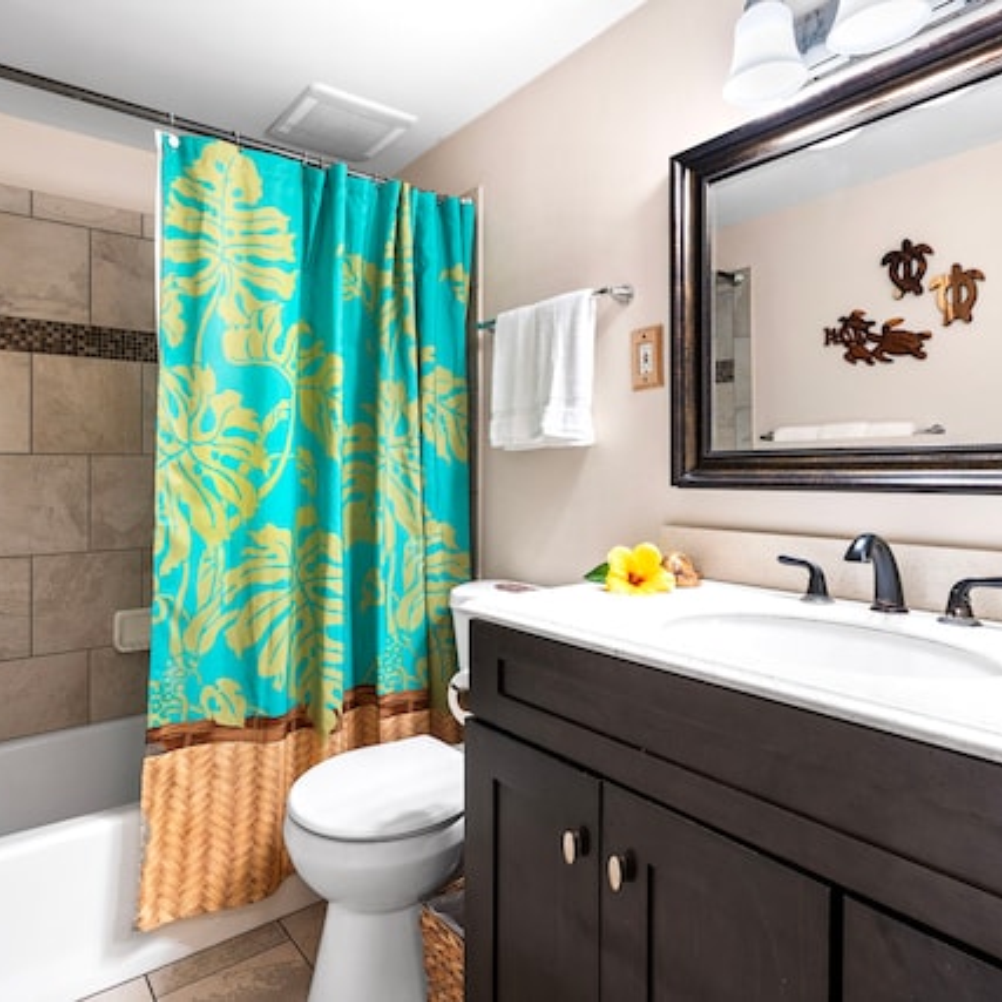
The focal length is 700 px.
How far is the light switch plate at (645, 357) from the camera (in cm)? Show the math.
Edges: (646, 326), (648, 390)
Real size ≈ 15.2 cm
Size in the image = √((648 - 646)² + (390 - 326)²) = 64 px
Depth = focal length · real size / size in the image = 700 · 15.2 / 64 = 166.2 cm
